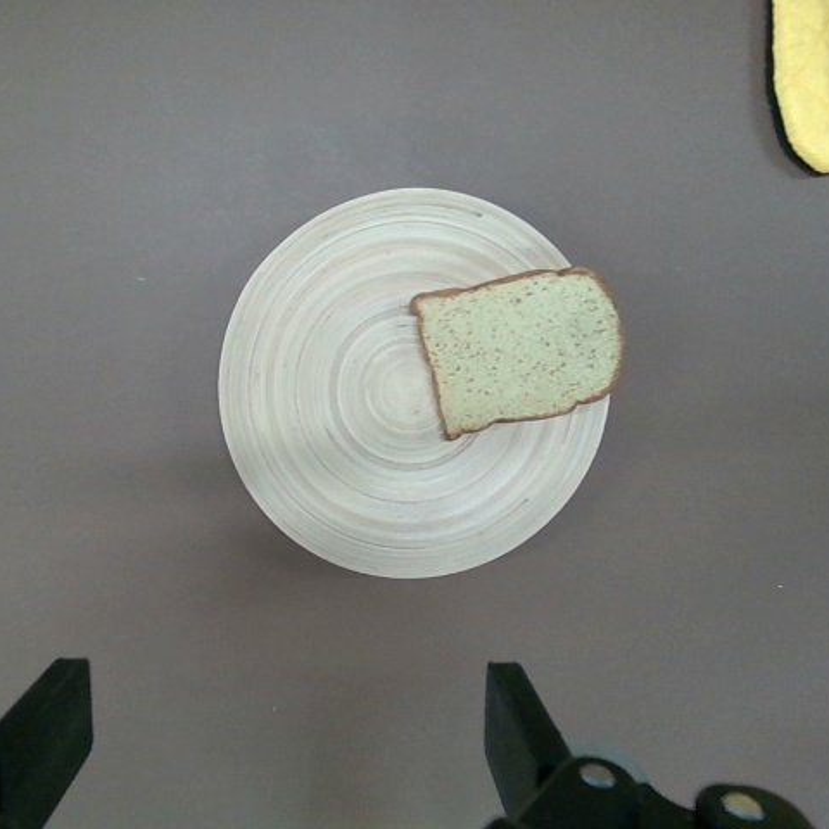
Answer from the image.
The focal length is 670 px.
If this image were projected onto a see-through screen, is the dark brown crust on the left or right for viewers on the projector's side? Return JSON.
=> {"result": "right"}
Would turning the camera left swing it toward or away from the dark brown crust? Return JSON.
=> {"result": "away from"}
